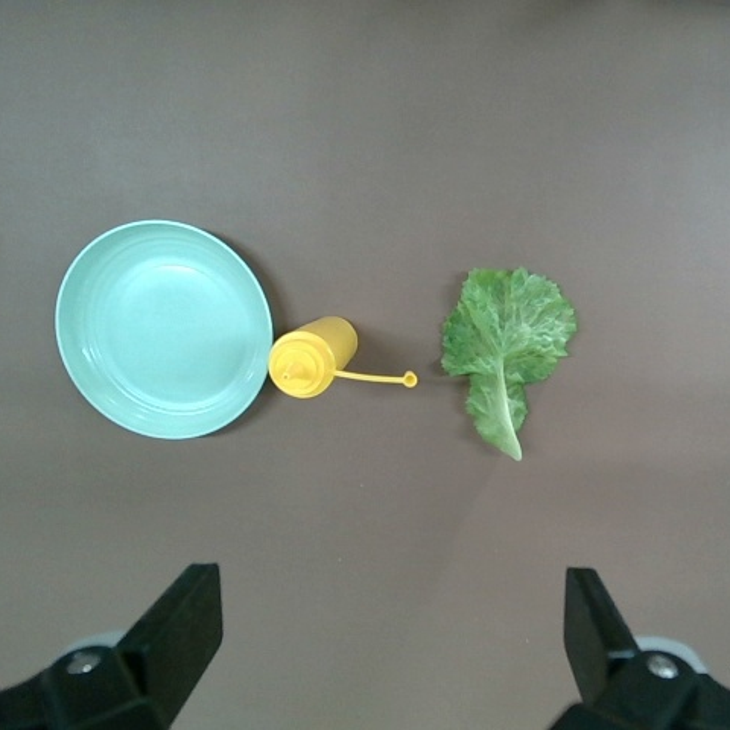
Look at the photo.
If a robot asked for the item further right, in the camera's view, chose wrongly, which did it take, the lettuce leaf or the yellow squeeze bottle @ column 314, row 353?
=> the yellow squeeze bottle
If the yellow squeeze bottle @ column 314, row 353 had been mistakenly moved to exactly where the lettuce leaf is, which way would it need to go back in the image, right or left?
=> left
